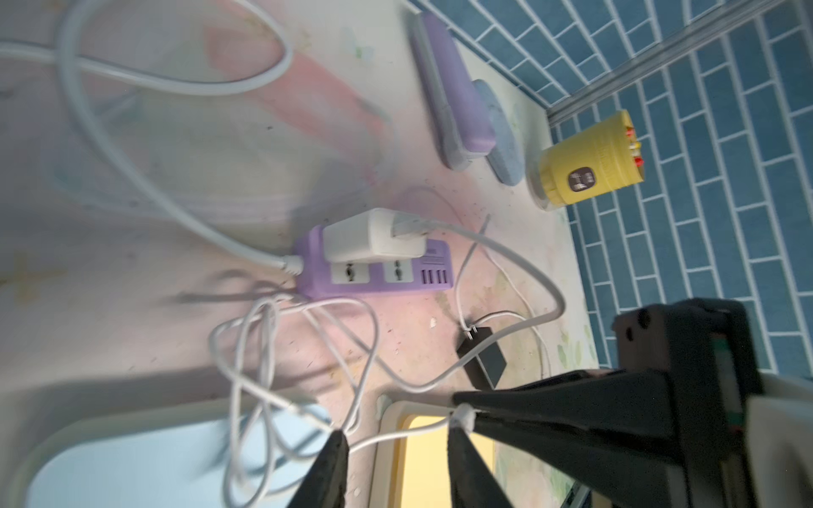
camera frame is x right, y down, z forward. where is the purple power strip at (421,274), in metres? 0.023, 0.002, 0.264
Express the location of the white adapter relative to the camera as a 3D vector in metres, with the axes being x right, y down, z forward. -0.022, -0.017, 0.168
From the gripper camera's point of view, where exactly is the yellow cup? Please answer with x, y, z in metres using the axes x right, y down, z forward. 0.318, -0.164, 0.459
